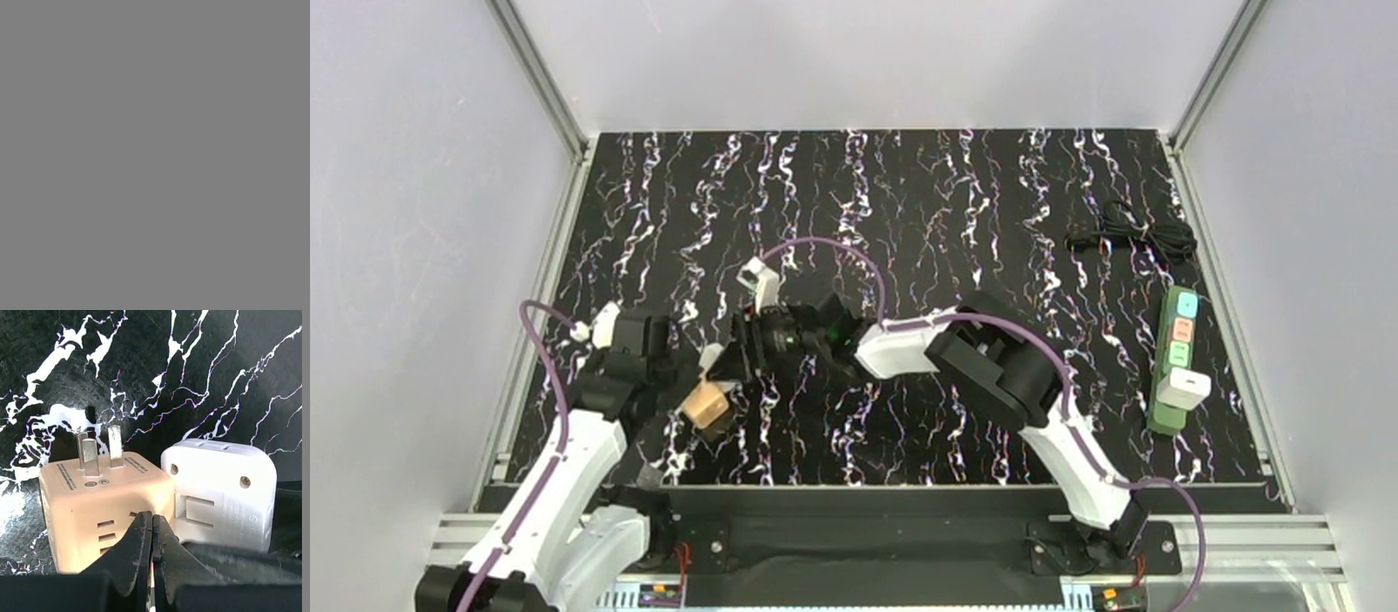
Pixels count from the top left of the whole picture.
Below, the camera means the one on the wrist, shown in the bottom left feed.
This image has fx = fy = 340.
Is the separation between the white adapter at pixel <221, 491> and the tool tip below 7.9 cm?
Yes
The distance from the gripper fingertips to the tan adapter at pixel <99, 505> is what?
Around 0.025 m
